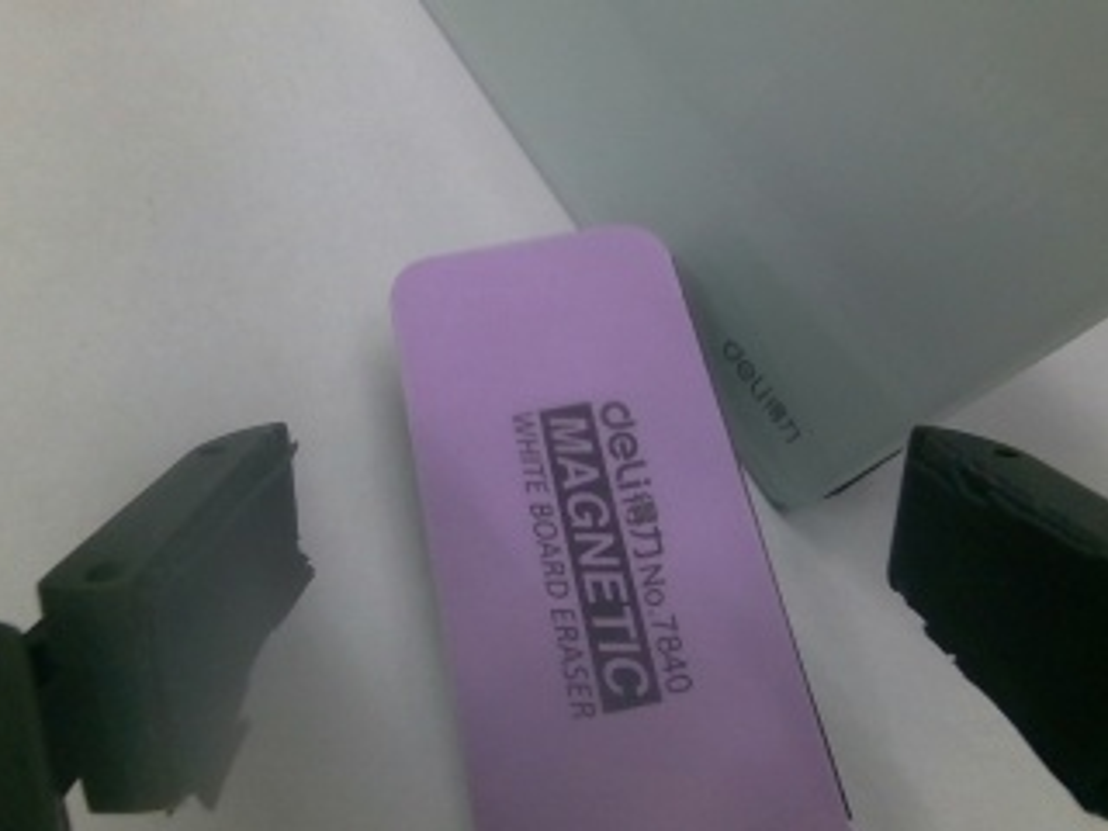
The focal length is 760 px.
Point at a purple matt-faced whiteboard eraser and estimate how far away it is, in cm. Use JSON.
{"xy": [635, 711], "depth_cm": 10.4}
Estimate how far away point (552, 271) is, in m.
0.130
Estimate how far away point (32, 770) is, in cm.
5.0
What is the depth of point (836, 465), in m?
0.130
